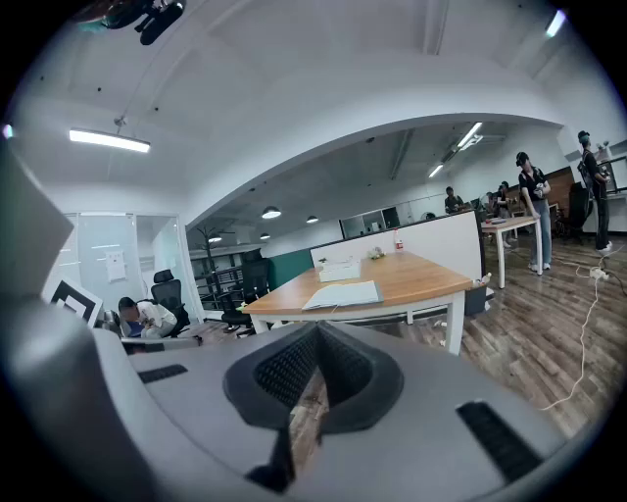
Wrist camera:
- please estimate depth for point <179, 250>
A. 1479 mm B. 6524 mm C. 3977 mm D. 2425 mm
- D.
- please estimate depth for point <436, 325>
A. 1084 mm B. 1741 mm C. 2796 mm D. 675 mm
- A.
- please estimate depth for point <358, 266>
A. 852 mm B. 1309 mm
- A.
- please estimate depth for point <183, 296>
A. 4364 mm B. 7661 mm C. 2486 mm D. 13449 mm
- C.
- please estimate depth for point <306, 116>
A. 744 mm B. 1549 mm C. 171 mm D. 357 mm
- B.
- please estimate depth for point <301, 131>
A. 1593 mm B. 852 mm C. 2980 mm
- A.
